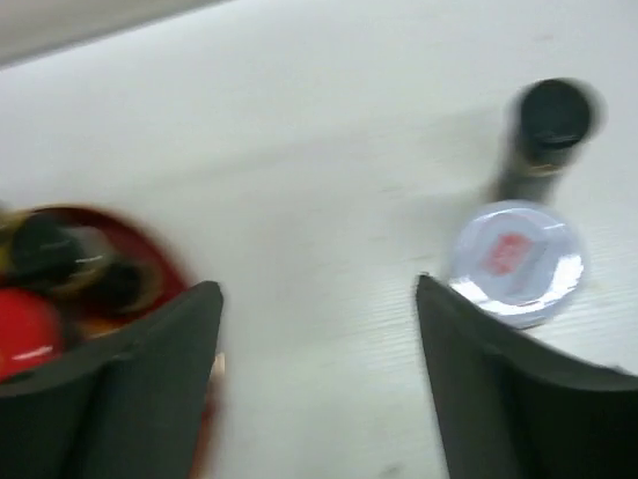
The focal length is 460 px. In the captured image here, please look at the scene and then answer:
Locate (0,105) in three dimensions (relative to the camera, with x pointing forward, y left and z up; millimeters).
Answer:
(455, 317, 133)

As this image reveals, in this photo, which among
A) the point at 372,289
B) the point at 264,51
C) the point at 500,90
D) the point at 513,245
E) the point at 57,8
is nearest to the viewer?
the point at 513,245

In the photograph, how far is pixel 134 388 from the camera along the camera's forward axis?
0.287 feet

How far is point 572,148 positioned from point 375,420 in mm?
197

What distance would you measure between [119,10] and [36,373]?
1.606ft

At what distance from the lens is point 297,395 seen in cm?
30.5

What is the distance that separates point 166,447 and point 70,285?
0.21m

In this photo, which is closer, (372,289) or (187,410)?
(187,410)

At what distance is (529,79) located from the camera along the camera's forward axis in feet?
1.14

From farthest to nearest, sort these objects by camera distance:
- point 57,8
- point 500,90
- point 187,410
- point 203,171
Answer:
point 57,8 > point 203,171 > point 500,90 > point 187,410

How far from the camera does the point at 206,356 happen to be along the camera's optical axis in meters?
0.13

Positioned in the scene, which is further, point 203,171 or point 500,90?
point 203,171

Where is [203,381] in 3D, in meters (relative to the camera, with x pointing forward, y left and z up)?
(0.128, 0.032, -0.040)

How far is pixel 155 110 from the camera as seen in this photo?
16.21 inches

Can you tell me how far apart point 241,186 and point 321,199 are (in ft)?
0.22

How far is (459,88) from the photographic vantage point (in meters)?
0.36

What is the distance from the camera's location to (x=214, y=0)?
0.44 m

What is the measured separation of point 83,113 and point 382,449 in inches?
15.26

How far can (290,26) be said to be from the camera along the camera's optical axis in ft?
1.36

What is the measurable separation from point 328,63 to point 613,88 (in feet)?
0.74

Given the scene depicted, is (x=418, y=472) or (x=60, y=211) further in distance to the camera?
(x=60, y=211)

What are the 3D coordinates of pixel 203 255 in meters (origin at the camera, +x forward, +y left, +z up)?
(0.354, 0.089, -0.012)

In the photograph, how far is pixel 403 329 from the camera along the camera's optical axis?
1.001 feet
